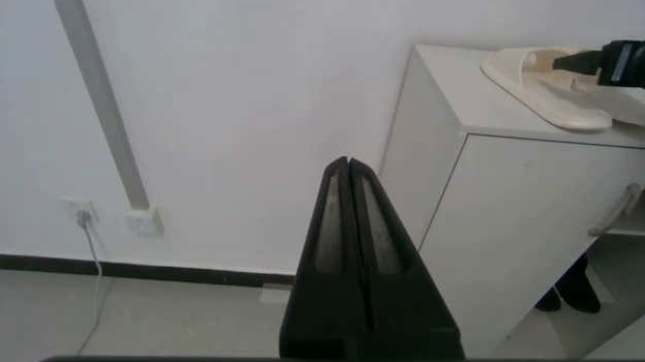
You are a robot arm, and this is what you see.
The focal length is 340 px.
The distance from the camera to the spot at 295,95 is 48 centimeters.
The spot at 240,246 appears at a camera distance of 67 centimeters.
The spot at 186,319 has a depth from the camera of 68 centimeters.
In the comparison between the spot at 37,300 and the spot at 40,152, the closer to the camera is the spot at 40,152.
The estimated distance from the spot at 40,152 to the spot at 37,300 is 34 centimeters.
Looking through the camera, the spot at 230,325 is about 68 centimeters away.
